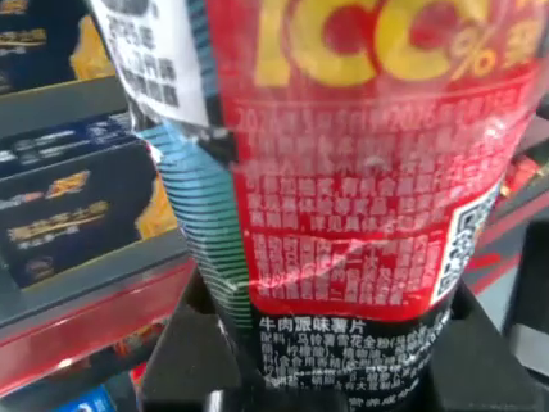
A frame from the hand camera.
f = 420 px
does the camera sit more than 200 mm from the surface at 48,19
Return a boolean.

true

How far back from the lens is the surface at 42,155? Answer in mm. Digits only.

231

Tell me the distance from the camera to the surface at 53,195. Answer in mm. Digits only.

238

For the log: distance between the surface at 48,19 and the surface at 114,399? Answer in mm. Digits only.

451

